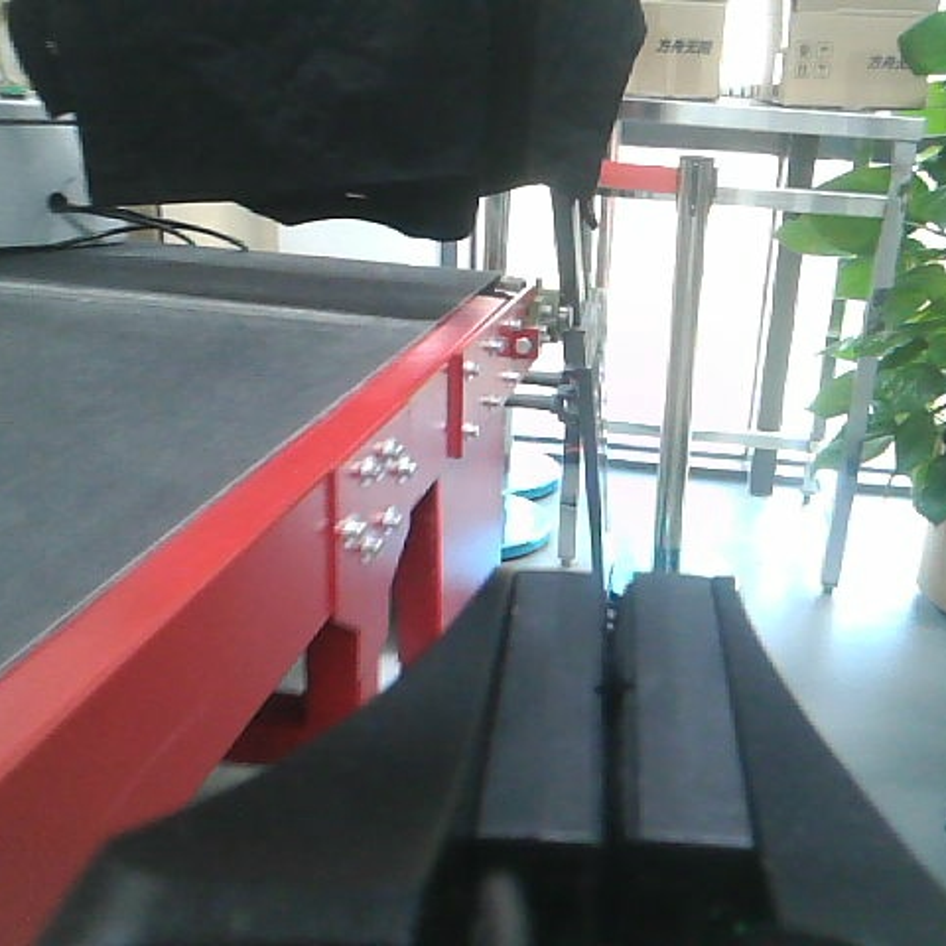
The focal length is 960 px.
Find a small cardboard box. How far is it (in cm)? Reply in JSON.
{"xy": [842, 60], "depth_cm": 172.3}
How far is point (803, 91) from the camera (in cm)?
174.9
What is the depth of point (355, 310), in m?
0.838
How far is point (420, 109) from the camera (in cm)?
82.2
